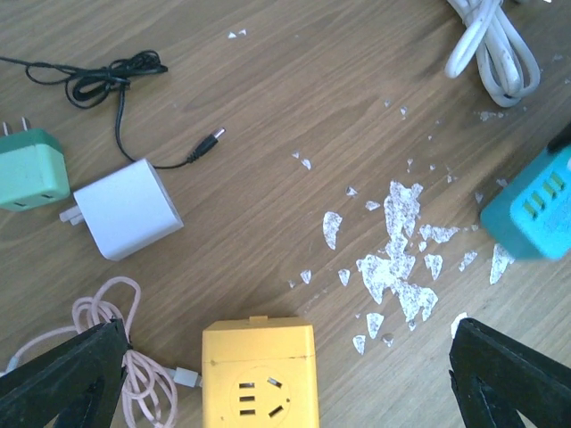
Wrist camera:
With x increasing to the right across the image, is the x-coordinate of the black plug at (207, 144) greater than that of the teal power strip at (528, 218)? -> No.
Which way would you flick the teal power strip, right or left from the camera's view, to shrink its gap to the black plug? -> Left.
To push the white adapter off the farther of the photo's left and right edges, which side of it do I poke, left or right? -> Left.
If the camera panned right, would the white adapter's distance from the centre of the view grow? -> Yes.
